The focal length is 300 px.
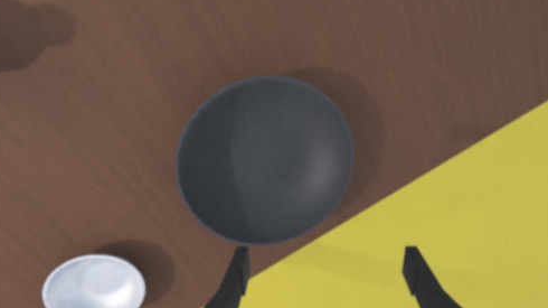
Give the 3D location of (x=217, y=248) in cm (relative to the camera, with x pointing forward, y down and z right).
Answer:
(39.9, 12.2, -7.2)

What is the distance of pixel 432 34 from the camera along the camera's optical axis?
14.36 inches

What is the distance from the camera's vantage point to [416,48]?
36.7cm

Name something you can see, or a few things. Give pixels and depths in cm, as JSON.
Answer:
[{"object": "bowl", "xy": [264, 160], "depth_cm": 37.1}]

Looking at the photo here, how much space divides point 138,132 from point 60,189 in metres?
0.100

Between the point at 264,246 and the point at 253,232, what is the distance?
0.201 feet

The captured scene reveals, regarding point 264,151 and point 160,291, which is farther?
point 160,291

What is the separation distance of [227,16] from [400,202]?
1347 millimetres

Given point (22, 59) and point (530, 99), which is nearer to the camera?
point (22, 59)

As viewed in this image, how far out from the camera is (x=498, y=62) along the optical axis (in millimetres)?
395

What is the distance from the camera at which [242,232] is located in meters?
0.357

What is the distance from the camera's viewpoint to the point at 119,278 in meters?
0.382

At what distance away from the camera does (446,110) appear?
0.402 metres

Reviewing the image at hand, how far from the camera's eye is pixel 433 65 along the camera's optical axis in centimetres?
37.8

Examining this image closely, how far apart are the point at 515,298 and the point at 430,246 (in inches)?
36.61

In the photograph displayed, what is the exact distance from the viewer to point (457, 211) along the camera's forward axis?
1.514m

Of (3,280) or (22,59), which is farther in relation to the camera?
(3,280)

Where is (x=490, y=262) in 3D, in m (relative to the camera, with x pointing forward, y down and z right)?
(1.690, 0.656, 1.305)
